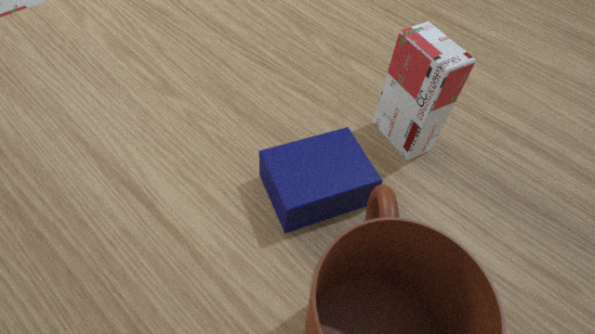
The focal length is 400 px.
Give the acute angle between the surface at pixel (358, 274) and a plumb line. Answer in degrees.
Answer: 3°
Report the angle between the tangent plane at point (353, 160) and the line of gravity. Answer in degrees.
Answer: 90°
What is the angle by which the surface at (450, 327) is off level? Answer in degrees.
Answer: 88°
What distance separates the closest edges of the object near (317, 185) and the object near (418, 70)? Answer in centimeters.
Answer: 4.0 centimetres
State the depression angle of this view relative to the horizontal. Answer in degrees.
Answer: 52°
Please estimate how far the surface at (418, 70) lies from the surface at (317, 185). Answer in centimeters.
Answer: 10.0 centimetres
